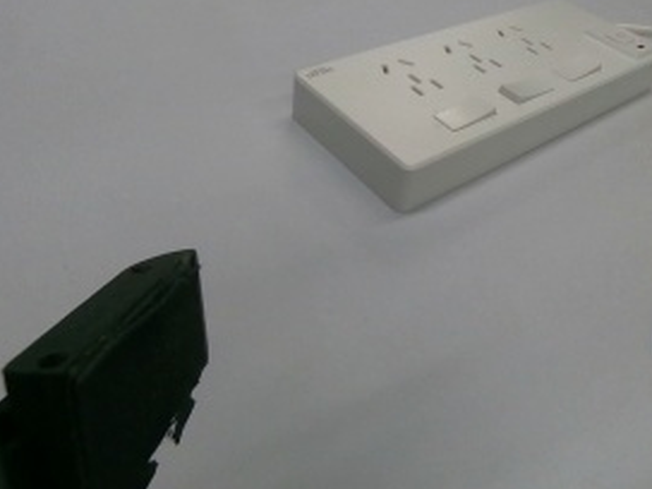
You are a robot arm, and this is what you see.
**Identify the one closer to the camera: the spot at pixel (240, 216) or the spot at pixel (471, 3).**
The spot at pixel (240, 216) is closer to the camera.

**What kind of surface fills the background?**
A plain, pale grey surface.

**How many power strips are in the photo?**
There is one power strip.

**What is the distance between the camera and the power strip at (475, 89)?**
Roughly 24.7 centimeters from the viewpoint.

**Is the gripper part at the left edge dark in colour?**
Yes, it is.

